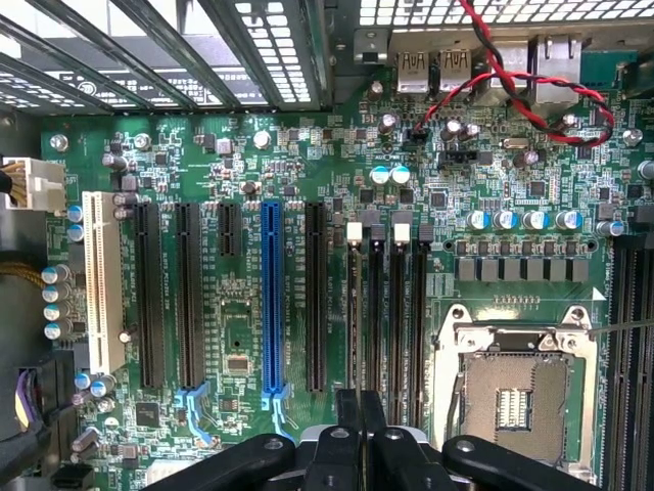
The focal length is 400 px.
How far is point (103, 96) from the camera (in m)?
0.172
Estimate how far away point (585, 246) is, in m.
0.188
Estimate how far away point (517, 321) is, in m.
0.193
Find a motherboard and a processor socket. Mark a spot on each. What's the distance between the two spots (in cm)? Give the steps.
Motherboard: pixel (234, 204), depth ~ 18.6 cm
Processor socket: pixel (517, 394), depth ~ 19.5 cm
Difference in the image plane ~ 16.4 cm
Depth difference = 19.5 - 18.6 = 0.9 cm
Total distance = sqrt(difference in the image plane**2 + depth difference**2) = sqrt(16.4**2 + 0.9**2) = 16.4 cm
